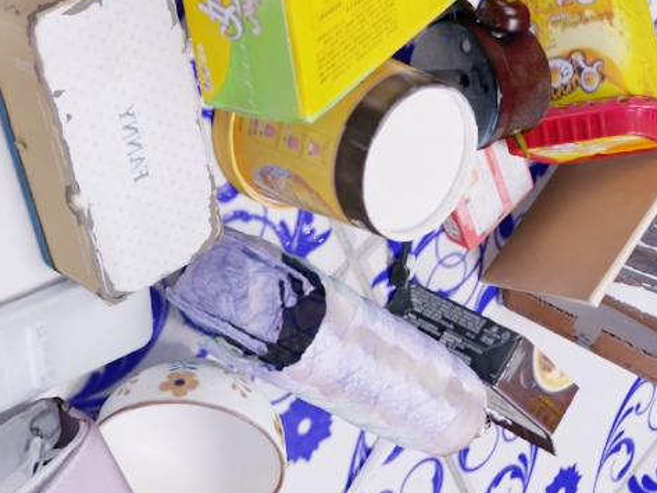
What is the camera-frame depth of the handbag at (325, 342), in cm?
77.0
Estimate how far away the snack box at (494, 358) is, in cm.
91.3
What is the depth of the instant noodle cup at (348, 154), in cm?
74.0
